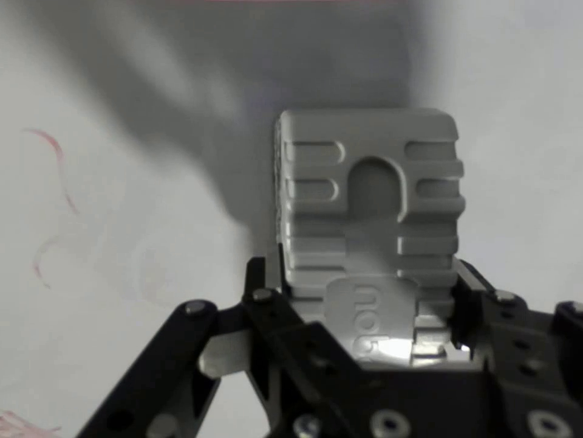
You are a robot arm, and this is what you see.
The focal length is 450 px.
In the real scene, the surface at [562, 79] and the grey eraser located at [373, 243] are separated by 4 inches, point to point.
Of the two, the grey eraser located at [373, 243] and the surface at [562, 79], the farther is the surface at [562, 79].
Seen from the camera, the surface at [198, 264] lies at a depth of 8 inches.
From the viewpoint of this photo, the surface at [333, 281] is 5 inches away.
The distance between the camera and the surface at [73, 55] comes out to 6 inches.
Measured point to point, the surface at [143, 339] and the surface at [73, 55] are 5 inches apart.
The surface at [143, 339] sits 8 inches from the camera.
